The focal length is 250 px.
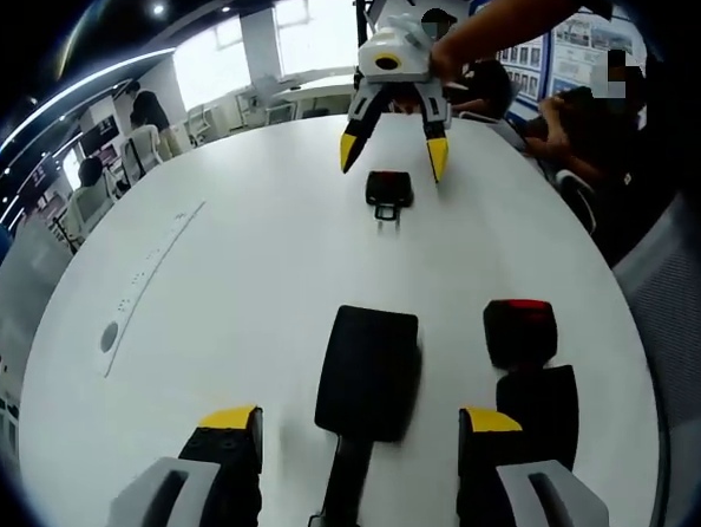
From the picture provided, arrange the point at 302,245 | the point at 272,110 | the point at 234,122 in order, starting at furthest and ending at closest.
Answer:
the point at 234,122, the point at 272,110, the point at 302,245

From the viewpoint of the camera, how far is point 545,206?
0.26 m

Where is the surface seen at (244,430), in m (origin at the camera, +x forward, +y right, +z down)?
(0.076, -0.043, 0.065)

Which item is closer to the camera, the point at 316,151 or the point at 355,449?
the point at 355,449

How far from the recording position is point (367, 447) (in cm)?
11.2

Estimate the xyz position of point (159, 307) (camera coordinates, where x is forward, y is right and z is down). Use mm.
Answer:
(205, -202, 40)

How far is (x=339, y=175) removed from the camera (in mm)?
335

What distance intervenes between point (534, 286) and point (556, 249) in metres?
0.08

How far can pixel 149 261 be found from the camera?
0.27 metres

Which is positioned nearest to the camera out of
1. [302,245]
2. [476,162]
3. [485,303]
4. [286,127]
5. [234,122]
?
[485,303]

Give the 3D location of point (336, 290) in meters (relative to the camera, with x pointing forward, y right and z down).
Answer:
(0.197, -0.011, 0.021)

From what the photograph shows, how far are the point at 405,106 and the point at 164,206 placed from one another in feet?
1.50

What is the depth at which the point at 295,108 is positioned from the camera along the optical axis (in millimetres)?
1760

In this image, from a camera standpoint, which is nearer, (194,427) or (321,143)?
(194,427)

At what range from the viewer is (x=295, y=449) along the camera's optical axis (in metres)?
0.12

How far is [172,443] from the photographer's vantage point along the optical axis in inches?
4.45

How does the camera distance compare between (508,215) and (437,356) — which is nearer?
(437,356)

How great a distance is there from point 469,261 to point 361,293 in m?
0.10

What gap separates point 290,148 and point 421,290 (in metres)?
0.40

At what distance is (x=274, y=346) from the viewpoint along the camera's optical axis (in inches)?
6.58

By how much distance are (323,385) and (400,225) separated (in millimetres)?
174

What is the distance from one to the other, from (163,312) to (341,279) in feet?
0.62

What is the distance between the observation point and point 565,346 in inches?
5.30
